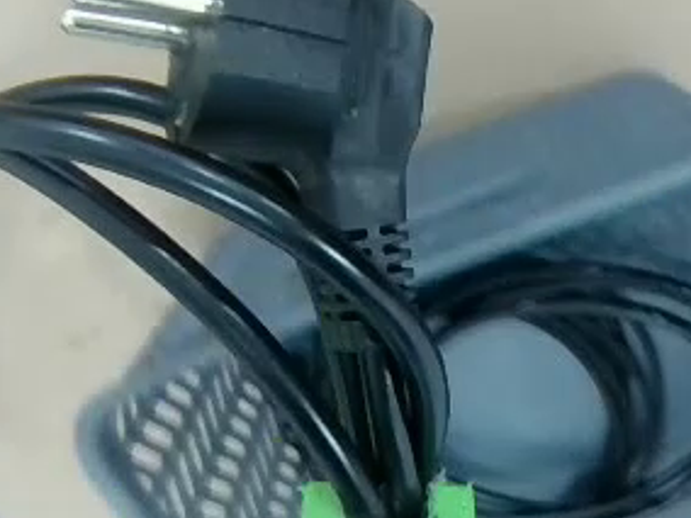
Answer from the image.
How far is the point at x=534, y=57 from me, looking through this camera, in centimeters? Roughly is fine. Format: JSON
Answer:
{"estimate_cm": 32}
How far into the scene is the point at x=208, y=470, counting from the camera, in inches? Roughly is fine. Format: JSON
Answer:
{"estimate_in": 12}
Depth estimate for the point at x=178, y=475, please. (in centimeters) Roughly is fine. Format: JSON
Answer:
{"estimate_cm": 29}
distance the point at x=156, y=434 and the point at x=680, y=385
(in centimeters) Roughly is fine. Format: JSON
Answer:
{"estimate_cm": 23}
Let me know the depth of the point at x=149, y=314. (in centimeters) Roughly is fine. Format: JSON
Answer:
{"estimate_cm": 37}
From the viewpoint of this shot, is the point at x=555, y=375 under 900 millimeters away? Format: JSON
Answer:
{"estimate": true}
